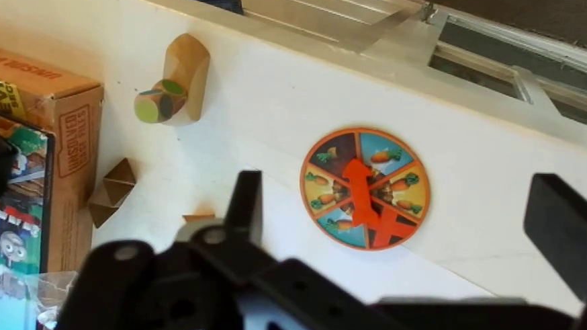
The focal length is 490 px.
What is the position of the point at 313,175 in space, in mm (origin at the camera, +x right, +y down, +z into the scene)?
(15, 8, 371)

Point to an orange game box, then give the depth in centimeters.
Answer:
(74, 129), 38.6 centimeters

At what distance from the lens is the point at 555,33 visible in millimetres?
1204

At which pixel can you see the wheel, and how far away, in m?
[406,189], 0.351 m

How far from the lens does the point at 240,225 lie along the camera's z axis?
0.125 metres

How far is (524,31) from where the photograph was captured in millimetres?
1215

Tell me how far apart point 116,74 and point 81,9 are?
0.057 metres

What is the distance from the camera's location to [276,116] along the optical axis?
1.198ft

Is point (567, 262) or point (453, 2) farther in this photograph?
point (453, 2)

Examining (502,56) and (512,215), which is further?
(502,56)

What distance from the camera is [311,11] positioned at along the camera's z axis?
982mm

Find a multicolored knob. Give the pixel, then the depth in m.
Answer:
(162, 101), 0.324 m

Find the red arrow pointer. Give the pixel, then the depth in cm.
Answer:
[361, 195], 35.8 cm

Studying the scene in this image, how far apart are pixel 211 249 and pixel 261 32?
0.274m

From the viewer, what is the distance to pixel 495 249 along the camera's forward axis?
1.142ft

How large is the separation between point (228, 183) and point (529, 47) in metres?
0.928

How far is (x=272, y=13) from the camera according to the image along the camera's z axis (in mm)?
1008

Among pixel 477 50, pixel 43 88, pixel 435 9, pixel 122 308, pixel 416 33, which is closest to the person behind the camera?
pixel 122 308

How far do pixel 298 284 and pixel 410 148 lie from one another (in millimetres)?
264

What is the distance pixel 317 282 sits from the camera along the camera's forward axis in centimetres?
9.3

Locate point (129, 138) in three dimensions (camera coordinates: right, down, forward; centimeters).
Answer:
(-13.7, -2.2, 41.4)
